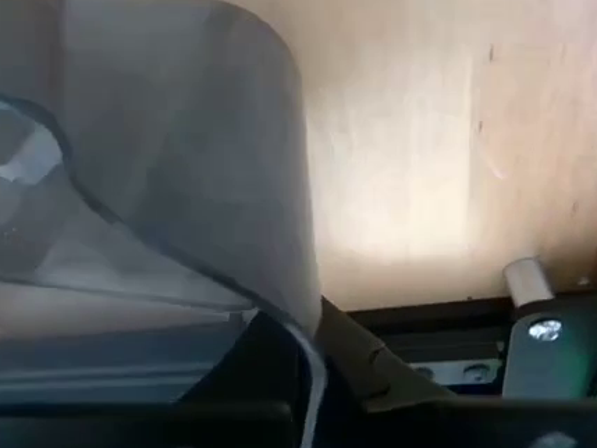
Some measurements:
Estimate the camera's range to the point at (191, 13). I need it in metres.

I'd estimate 0.111 m.

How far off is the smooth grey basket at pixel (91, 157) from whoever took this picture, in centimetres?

I'd say 11.7 cm.

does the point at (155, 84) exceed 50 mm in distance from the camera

Yep

